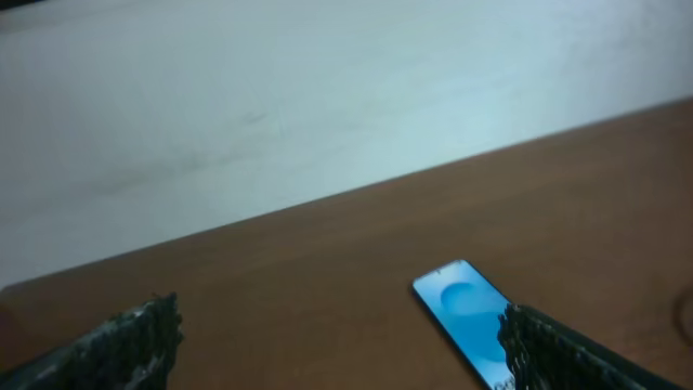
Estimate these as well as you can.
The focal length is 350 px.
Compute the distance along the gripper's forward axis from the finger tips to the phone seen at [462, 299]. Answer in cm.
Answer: about 22.3 centimeters
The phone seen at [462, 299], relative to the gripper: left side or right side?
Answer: right
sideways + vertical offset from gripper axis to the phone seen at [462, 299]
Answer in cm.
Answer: 12.6 centimeters right, then 19.7 centimeters down
